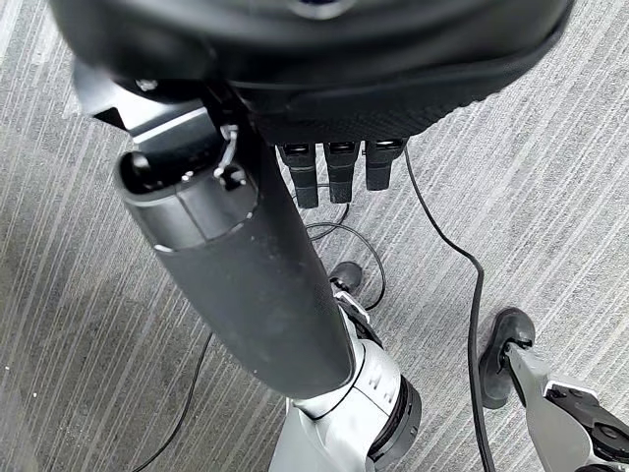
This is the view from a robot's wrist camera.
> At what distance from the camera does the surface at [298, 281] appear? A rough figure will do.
82 mm
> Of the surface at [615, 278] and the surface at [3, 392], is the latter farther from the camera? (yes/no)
Yes
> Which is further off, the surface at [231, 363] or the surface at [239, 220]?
The surface at [231, 363]
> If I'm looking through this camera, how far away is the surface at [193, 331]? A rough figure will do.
666 mm
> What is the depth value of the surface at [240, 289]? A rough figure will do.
73 mm
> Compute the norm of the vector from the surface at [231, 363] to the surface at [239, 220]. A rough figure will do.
668 mm
